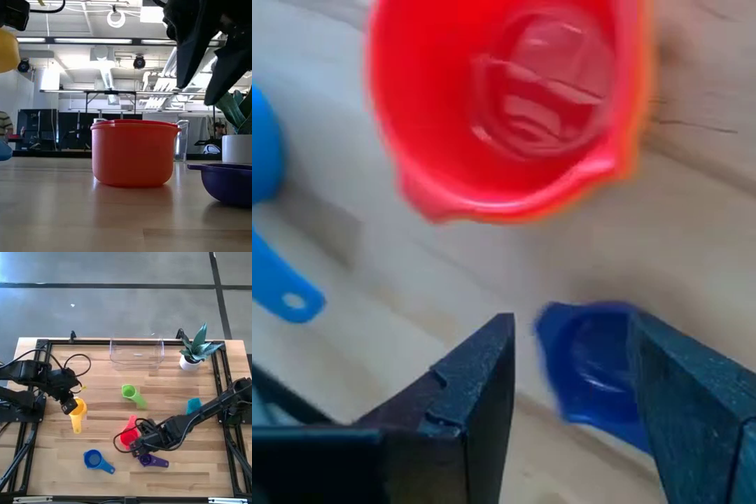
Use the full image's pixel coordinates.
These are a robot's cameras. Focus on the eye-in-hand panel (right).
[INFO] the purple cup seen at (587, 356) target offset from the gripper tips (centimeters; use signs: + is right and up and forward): (1, -5, 6)
